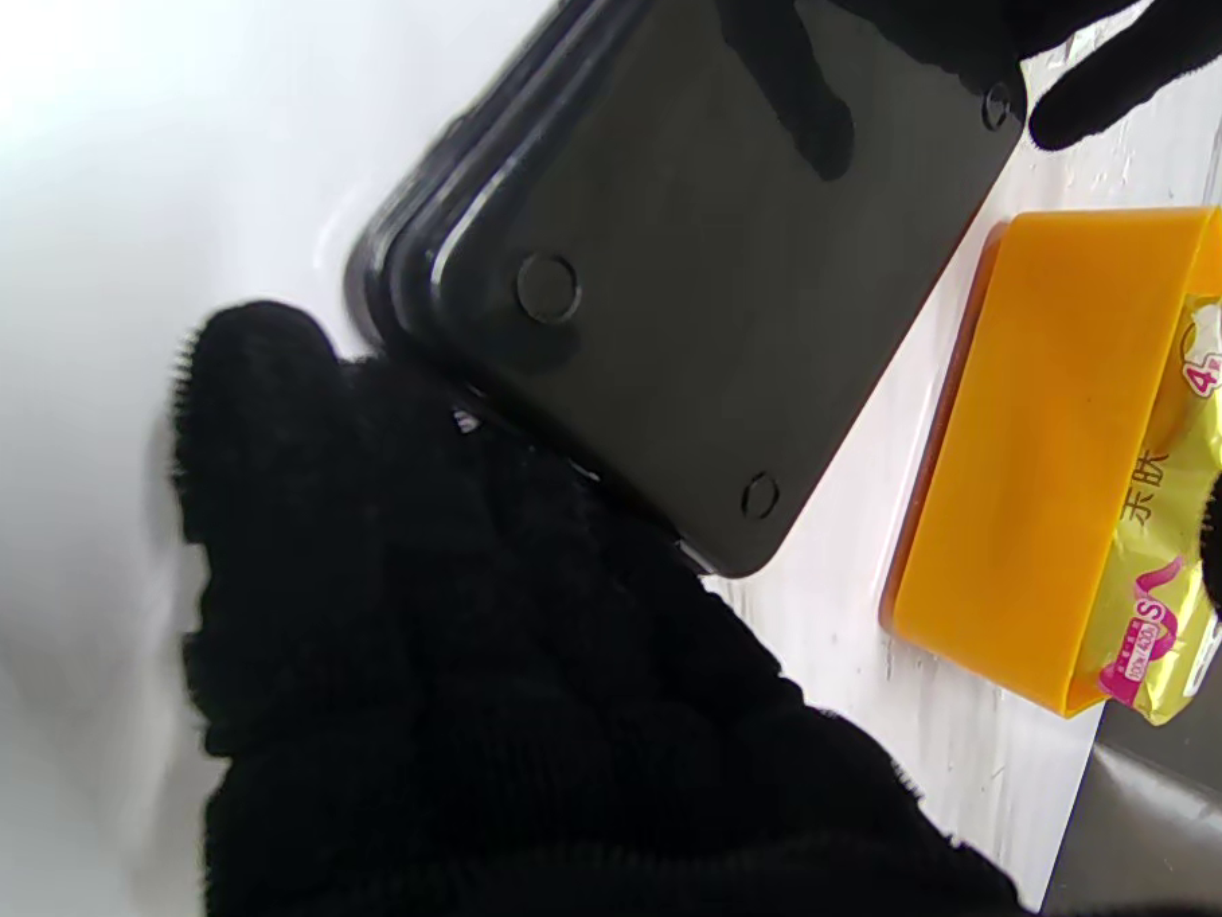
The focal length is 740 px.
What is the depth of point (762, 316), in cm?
12.9
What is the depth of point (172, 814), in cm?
11.6
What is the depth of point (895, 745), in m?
0.296
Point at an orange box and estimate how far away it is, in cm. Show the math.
Position in the image: (1085, 277)
Opposite edges: (980, 672), (1130, 211)
Span in the image = √((1130 - 980)² + (672 - 211)²) = 485 px
Actual span ≈ 15.5 cm
Distance from the camera = focal length · actual span / span in the image = 740 · 15.5 / 485 = 23.6 cm
